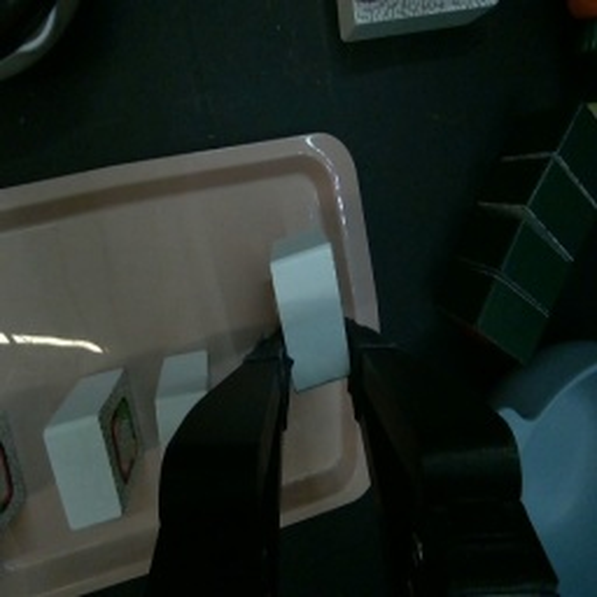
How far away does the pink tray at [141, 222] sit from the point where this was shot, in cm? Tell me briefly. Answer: Roughly 17.6 cm.
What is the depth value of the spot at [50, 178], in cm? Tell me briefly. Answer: It's about 16.7 cm away.
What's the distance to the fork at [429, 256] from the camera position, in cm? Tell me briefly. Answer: I don't see a fork.
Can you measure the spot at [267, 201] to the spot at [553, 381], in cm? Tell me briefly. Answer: Around 15.6 cm.
